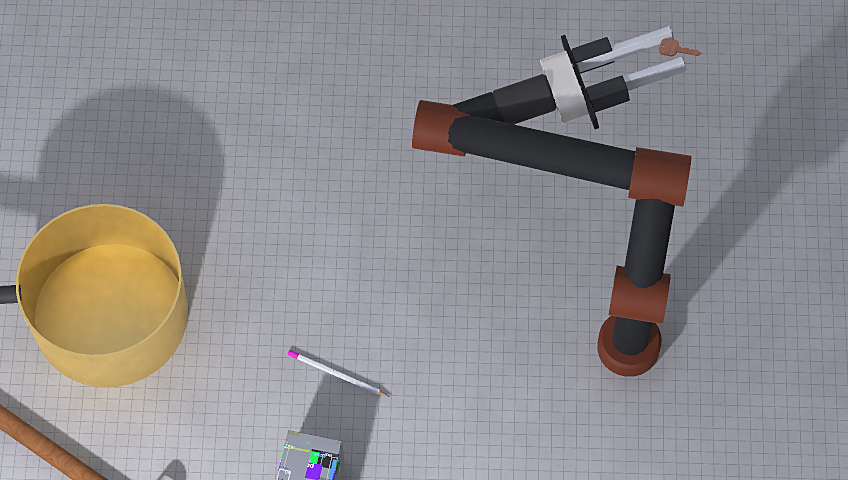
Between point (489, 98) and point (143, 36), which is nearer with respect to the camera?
point (489, 98)

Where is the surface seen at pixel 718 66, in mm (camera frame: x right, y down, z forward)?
(385, -227, 3106)

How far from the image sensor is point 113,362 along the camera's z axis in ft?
9.358

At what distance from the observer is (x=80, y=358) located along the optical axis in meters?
2.837

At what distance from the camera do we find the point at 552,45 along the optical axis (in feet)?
10.233

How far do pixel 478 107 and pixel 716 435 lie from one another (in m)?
0.497

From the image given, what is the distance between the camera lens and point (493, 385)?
2933mm

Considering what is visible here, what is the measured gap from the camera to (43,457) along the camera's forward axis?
2879 mm

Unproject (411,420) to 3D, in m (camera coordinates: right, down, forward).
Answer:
(-0.015, 0.221, 2.915)

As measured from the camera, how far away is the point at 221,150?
10.043ft

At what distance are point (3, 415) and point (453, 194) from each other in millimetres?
629

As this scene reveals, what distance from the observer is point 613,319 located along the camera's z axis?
292.9 cm

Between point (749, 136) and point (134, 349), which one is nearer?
point (134, 349)

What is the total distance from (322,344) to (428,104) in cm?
33.7

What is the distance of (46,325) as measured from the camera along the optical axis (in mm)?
2962

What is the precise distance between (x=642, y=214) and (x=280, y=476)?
20.78 inches
